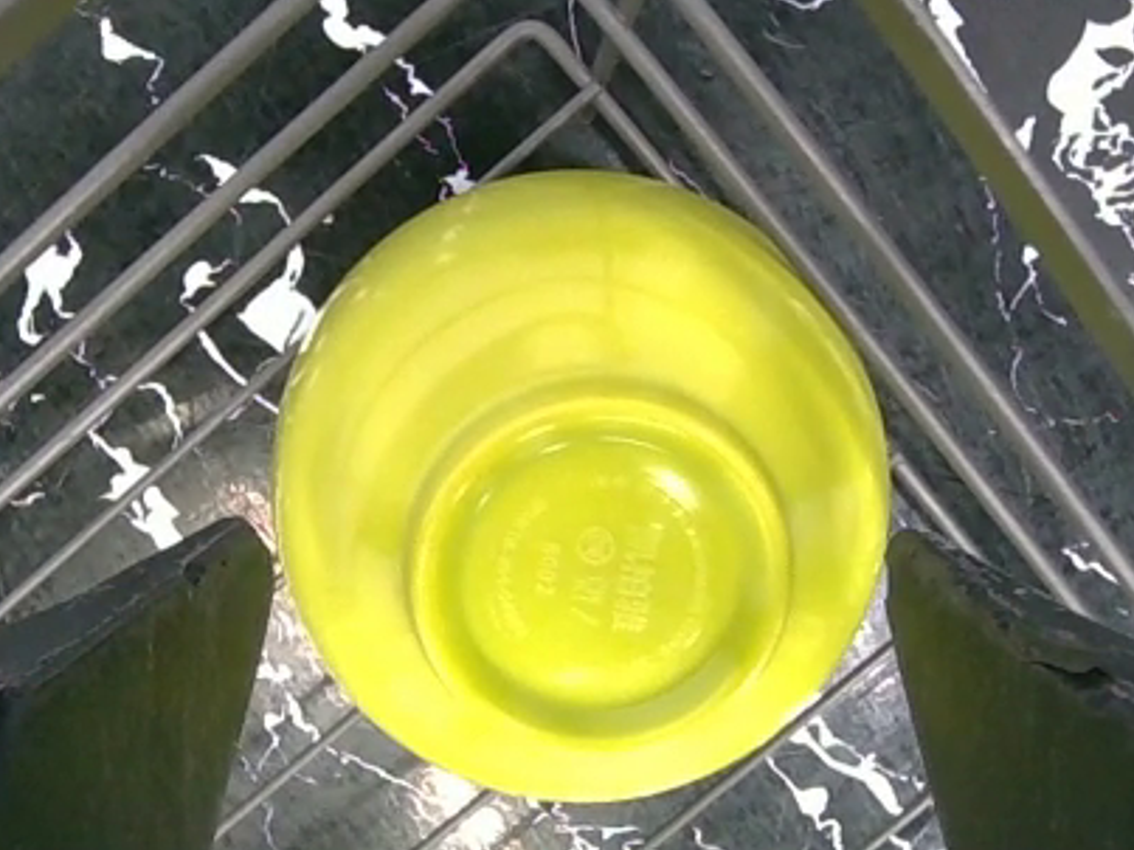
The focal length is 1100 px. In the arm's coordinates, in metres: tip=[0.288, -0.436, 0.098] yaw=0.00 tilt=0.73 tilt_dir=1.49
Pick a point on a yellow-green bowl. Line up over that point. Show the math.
Yellow-green bowl: at (583, 451)
Where the gripper would land: (583, 549)
Gap right in the picture ≈ 0.000 m
Gap up in the picture ≈ 0.014 m
Picture right, in the arm's axes = (cos(yaw), sin(yaw)) = (cos(0.00), sin(0.00)) = (1.000, 0.000)
Picture up, in the arm's axes = (-sin(yaw), cos(yaw)) = (0.000, 1.000)
Move = gap right * picture right + gap up * picture up = 0.000 * (1.000, 0.000) + 0.014 * (0.000, 1.000) = (0.000, 0.014) m
Target = tip + move = (0.288, -0.436) + (0.000, 0.014) = (0.288, -0.422) m
Distance to move = sqrt(0.000^2 + 0.014^2) = 0.014 m
Lined up already (within 0.02 m)? 0.014 < 0.02, so yes
